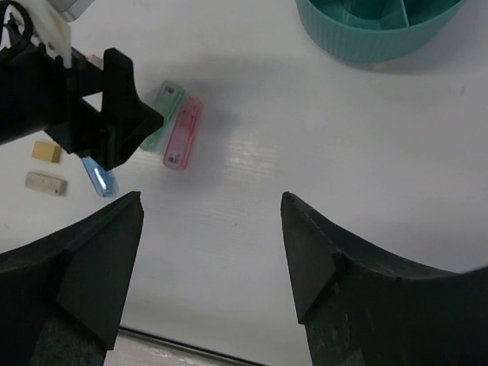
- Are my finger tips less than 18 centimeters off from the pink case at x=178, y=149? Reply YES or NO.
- NO
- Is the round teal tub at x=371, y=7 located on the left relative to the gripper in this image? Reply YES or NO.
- NO
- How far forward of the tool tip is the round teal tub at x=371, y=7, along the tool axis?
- 22 centimeters
